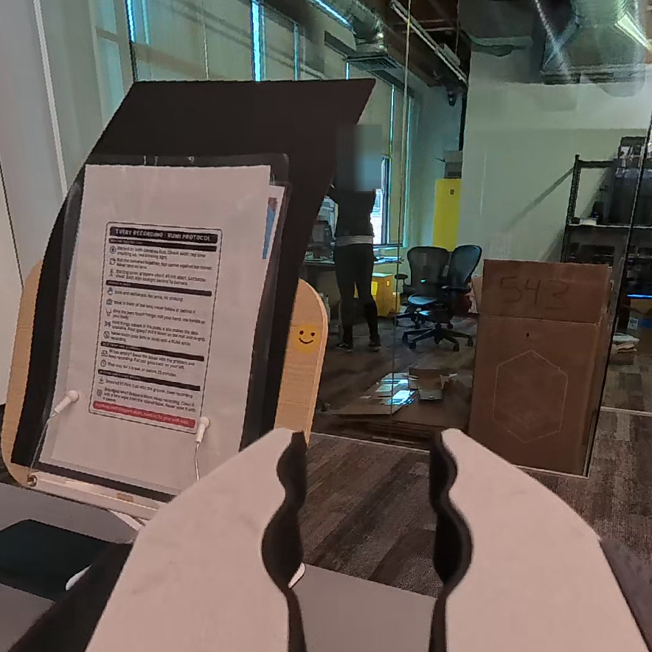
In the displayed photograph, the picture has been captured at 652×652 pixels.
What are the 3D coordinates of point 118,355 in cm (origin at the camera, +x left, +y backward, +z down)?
(19.2, -58.3, 3.6)

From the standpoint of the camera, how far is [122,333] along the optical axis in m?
0.59

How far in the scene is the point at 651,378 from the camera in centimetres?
449.3

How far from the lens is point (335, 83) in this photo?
643 mm

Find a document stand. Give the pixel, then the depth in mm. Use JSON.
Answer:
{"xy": [158, 327], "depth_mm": 568}

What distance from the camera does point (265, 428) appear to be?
0.50 meters

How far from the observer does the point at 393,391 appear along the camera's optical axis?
3.62 metres

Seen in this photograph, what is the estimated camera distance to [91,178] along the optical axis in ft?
2.05

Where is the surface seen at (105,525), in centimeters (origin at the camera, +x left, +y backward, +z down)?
(28.7, -76.3, 26.8)

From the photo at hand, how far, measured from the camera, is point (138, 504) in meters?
0.52

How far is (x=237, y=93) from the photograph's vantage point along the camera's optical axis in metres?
0.68
